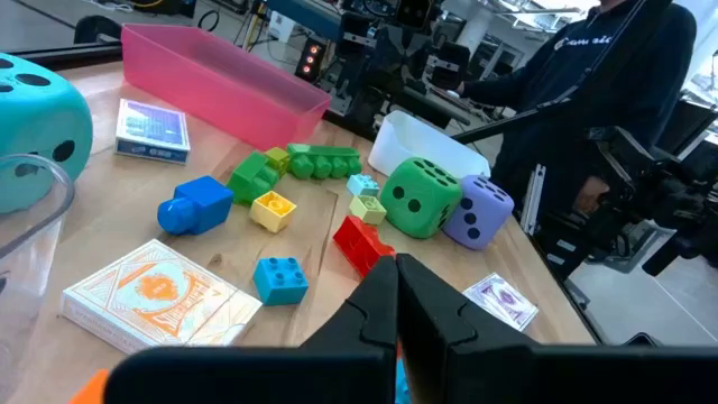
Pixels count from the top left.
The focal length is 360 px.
Q1. A robot reported the orange block @ 93,386 as the less distant object compared with the yellow block @ 273,209. Was that report accurate? Format: JSON
A1. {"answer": "yes"}

Q2. Suppose a sound pulse were emitted from the camera. Which would it hit later, the orange block @ 93,386 or the yellow block @ 273,209? Format: JSON
A2. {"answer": "the yellow block"}

Q3. If this shot were printed on clear film and looked at from the front, would the yellow block @ 273,209 appear on the right or left of the orange block @ 93,386? Format: JSON
A3. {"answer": "right"}

Q4. If the gripper were directly over the yellow block @ 273,209 but should be over the orange block @ 93,386, which way should it shift to correct the error, right or left? Format: JSON
A4. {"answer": "left"}

